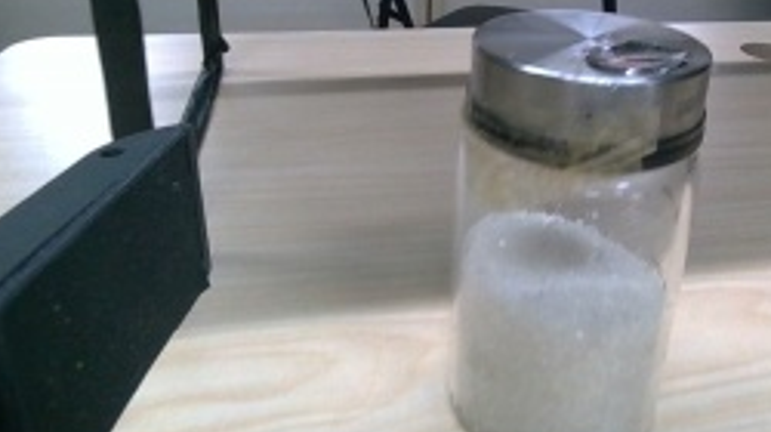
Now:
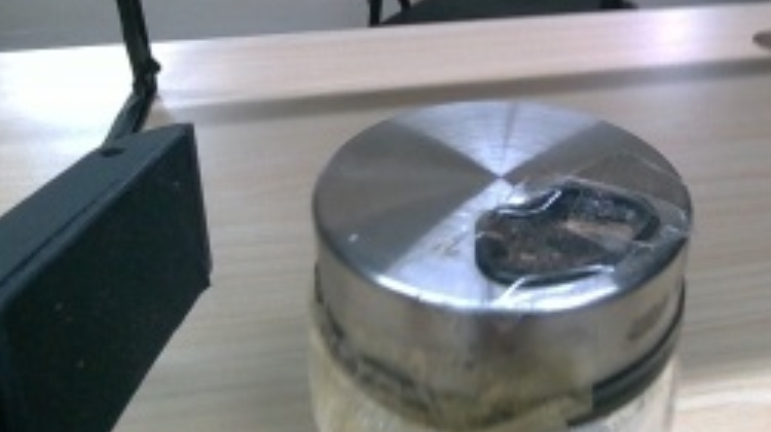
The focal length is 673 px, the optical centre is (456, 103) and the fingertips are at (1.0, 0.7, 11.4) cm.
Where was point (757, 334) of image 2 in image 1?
[746, 246]
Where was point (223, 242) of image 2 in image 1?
[306, 176]
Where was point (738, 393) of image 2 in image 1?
[732, 281]
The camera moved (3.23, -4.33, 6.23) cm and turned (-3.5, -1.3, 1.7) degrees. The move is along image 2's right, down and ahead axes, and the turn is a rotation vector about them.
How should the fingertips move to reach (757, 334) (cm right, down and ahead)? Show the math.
Same point in image 1: (746, 246)
Lens distortion: small
With the camera's turn undone = (746, 246) rotated by (3.5, 1.3, -1.7) degrees = (765, 196)
Shift in y = 196 − 334 = -138 px
Pixels from centre = 196 − 103 = 93 px
Depth = (focal length × move down − pixels from centre × move ahead) ÷ shift = (673 × (-4.33) − 93 × 6.23) ÷ (-138) = (-2914.09 − 579.39) ÷ (-138) = -3493.48 ÷ (-138) = 25.3 cm
Right of the camera = (x − centre x) × depth ÷ focal length = (757 − 456) × 25.3 ÷ 673 = 11.3 cm
Down from the camera = (y − centre y) × depth ÷ focal length = (334 − 103) × 25.3 ÷ 673 = 8.7 cm
Offset = (right, down, depth) − fingertips = (11.3, 8.7, 25.3) − (1.0, 0.7, 11.4) = (10.3, 8.0, 13.9) cm
Between the fingers? no
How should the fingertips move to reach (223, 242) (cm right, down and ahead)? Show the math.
Same point in image 1: (306, 176)
Lens distortion: small
With the camera's turn undone = (306, 176) rotated by (3.5, 1.3, -1.7) degrees = (324, 139)
Shift in y = 139 − 242 = -103 px
Pixels from centre = 139 − 103 = 36 px
Depth = (focal length × move down − pixels from centre × move ahead) ÷ shift = (673 × (-4.33) − 36 × 6.23) ÷ (-103) = (-2914.09 − 224.28) ÷ (-103) = -3138.37 ÷ (-103) = 30.5 cm
Right of the camera = (x − centre x) × depth ÷ focal length = (223 − 456) × 30.5 ÷ 673 = -10.6 cm
Down from the camera = (y − centre y) × depth ÷ focal length = (242 − 103) × 30.5 ÷ 673 = 6.3 cm
Offset = (right, down, depth) − fingertips = (-10.6, 6.3, 30.5) − (1.0, 0.7, 11.4) = (-11.6, 5.6, 19.1) cm
Between the fingers? no
